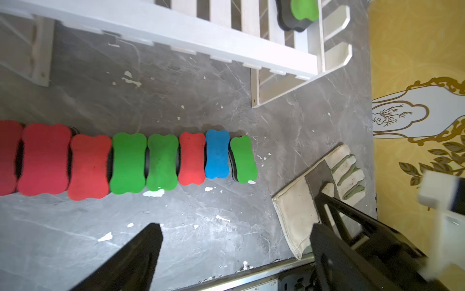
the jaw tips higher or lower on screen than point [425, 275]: higher
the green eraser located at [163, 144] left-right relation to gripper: left
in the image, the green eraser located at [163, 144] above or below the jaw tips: above
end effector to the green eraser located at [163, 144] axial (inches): 5
